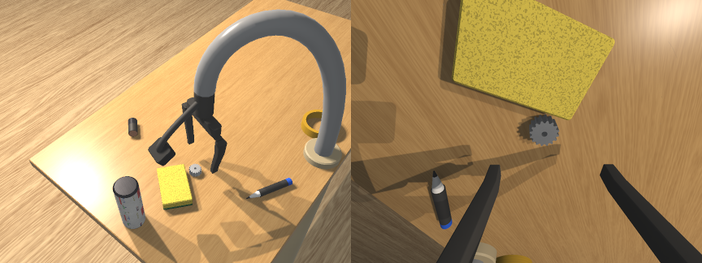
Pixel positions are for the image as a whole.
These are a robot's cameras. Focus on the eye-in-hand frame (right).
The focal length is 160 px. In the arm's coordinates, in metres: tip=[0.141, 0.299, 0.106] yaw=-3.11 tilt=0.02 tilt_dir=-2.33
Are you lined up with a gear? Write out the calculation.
Gear: at (542, 127)
Going straight down, the gripper lands at: (545, 143)
Gap right in the picture ≈ -0.007 m
Gap up in the picture ≈ 0.031 m
Picture right, in the arm's axes = (cos(yaw), sin(yaw)) = (cos(-3.11), sin(-3.11)) = (-1.000, -0.032)
Picture up, in the arm's axes = (-sin(yaw), cos(yaw)) = (0.032, -1.000)
Move = gap right × picture right + gap up × picture up = -0.007 × (-1.000, -0.032) + 0.031 × (0.032, -1.000) = (0.008, -0.031) m
New position = tip + move = (0.141, 0.299) + (0.008, -0.031) = (0.149, 0.268) m
Length of the move = √(0.008² + (-0.031)²) = 0.032 m
Lined up (within 0.02 m)? 0.032 ≥ 0.02, so no
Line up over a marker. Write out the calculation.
Marker: at (441, 202)
Going straight down, the gripper lands at: (545, 143)
Gap right in the picture ≈ -0.140 m
Gap up in the picture ≈ -0.086 m
Picture right, in the arm's axes = (cos(yaw), sin(yaw)) = (cos(-3.11), sin(-3.11)) = (-1.000, -0.032)
Picture up, in the arm's axes = (-sin(yaw), cos(yaw)) = (0.032, -1.000)
Move = gap right × picture right + gap up × picture up = -0.140 × (-1.000, -0.032) + (-0.086) × (0.032, -1.000) = (0.137, 0.090) m
New position = tip + move = (0.141, 0.299) + (0.137, 0.090) = (0.278, 0.389) m
Length of the move = √(0.137² + 0.090²) = 0.164 m
Lined up before the move (within 0.02 m)? 0.164 ≥ 0.02, so no
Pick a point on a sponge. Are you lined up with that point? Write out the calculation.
Sponge: at (527, 54)
Going straight down, the gripper lands at: (545, 143)
Gap right in the picture ≈ -0.023 m
Gap up in the picture ≈ 0.098 m
Picture right, in the arm's axes = (cos(yaw), sin(yaw)) = (cos(-3.11), sin(-3.11)) = (-1.000, -0.032)
Picture up, in the arm's axes = (-sin(yaw), cos(yaw)) = (0.032, -1.000)
Move = gap right × picture right + gap up × picture up = -0.023 × (-1.000, -0.032) + 0.098 × (0.032, -1.000) = (0.026, -0.097) m
New position = tip + move = (0.141, 0.299) + (0.026, -0.097) = (0.167, 0.202) m
Length of the move = √(0.026² + (-0.097)²) = 0.100 m
Lined up (within 0.02 m)? 0.100 ≥ 0.02, so no
